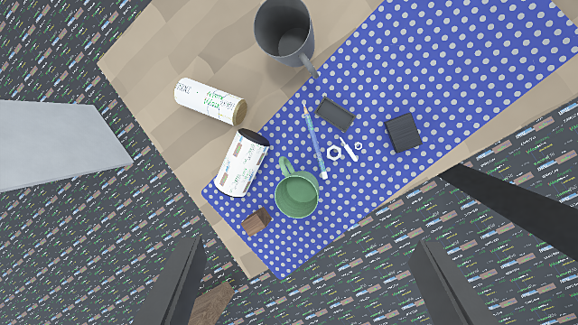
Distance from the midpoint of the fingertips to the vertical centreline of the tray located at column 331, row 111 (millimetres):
58
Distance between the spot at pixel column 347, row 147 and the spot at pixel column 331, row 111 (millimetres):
72
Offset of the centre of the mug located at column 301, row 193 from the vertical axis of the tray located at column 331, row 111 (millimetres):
154
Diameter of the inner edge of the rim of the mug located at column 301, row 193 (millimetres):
75
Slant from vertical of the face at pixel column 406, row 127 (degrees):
90
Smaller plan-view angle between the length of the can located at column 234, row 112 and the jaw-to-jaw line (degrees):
19
